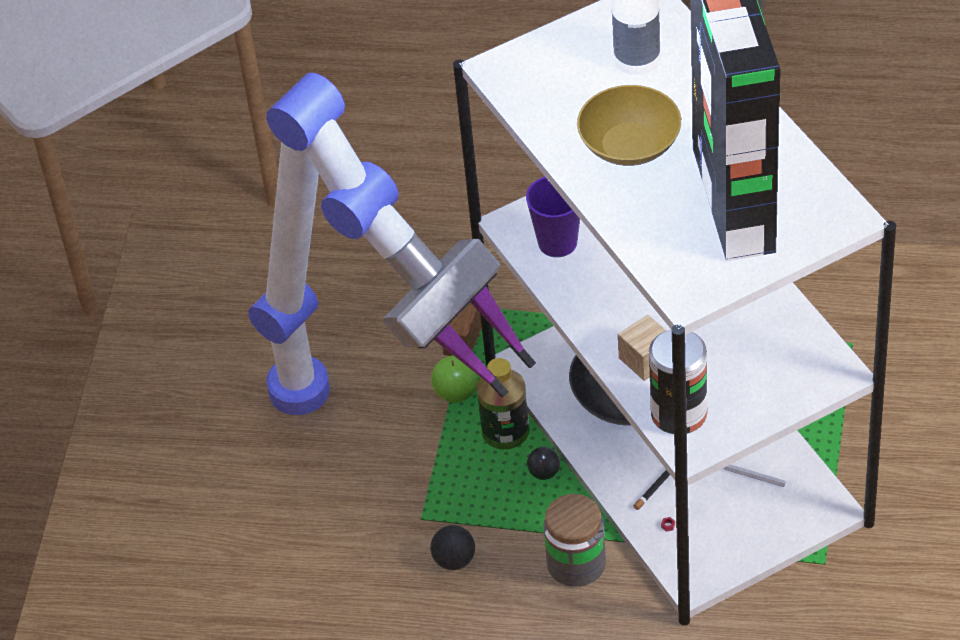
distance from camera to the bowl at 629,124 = 10.0 ft
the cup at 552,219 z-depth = 10.6 ft
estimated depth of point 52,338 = 14.8 ft
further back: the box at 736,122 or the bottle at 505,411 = The bottle
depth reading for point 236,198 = 15.3 ft
